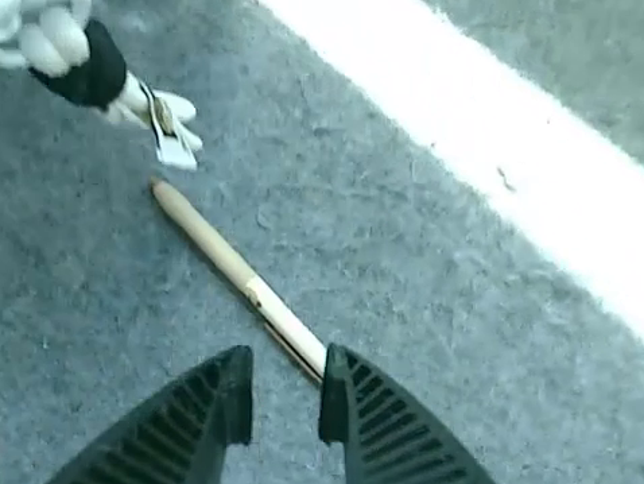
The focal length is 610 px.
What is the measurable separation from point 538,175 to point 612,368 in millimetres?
95

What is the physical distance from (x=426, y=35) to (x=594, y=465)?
21.4 cm

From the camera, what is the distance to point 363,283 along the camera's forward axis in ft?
0.93

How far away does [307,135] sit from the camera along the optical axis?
0.28 meters

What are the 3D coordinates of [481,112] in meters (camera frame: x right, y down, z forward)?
(0.075, -0.061, 0.290)

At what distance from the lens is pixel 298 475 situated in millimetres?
279

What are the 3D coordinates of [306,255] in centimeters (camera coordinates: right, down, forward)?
(-0.7, 0.6, 28.2)

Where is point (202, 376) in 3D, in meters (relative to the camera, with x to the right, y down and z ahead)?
(-0.023, 0.026, 0.115)

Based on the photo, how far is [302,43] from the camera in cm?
28.8

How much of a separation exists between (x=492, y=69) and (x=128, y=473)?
10.16 inches

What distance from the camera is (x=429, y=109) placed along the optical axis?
0.949 feet

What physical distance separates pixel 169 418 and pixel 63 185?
0.688 feet

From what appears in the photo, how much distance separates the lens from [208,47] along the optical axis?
0.29m

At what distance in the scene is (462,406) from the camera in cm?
28.2

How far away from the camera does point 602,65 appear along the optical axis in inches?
11.61

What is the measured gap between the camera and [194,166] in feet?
0.92

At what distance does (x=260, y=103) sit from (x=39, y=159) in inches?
4.20

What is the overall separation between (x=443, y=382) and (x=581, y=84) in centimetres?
15.4
